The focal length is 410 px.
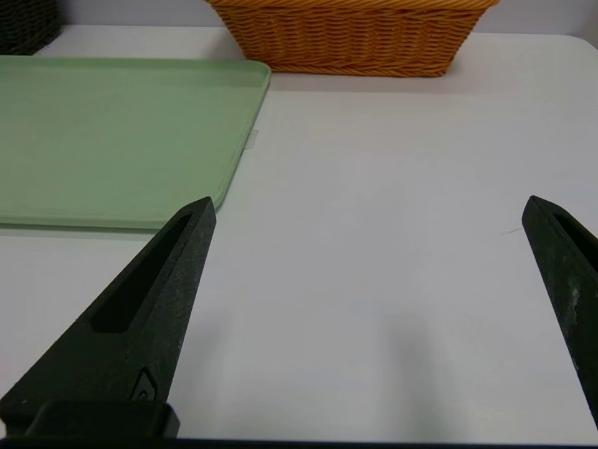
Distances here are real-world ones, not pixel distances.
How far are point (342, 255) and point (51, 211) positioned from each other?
207 mm

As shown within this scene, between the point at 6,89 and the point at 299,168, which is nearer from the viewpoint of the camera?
the point at 299,168

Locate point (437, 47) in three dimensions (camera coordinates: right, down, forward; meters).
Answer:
(0.144, -0.183, 0.408)

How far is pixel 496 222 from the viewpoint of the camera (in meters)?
0.27

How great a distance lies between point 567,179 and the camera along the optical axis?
0.967 feet

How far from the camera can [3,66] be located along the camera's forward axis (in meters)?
0.49

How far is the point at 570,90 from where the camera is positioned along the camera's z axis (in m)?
0.41

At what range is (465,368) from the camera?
0.19 metres

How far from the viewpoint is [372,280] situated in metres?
0.23

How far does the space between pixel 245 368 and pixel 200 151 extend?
0.664 ft

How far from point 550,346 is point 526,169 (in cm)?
16.4

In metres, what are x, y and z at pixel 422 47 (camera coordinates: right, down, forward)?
(0.129, -0.184, 0.410)

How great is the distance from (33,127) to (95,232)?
176 mm

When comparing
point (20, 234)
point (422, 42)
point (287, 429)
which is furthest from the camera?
point (422, 42)

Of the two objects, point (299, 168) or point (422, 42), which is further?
point (422, 42)

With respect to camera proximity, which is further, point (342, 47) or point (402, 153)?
point (342, 47)

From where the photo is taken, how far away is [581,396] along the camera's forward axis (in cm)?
17.5

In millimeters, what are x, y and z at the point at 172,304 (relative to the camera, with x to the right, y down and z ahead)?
(-27, 18, 91)

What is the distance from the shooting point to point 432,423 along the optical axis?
0.567 feet

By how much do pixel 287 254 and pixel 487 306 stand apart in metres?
0.12

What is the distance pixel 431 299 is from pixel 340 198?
10.2 cm

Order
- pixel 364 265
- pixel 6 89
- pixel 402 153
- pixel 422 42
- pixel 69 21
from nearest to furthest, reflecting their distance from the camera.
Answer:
pixel 364 265, pixel 402 153, pixel 422 42, pixel 6 89, pixel 69 21

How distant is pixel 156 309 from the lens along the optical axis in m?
0.08
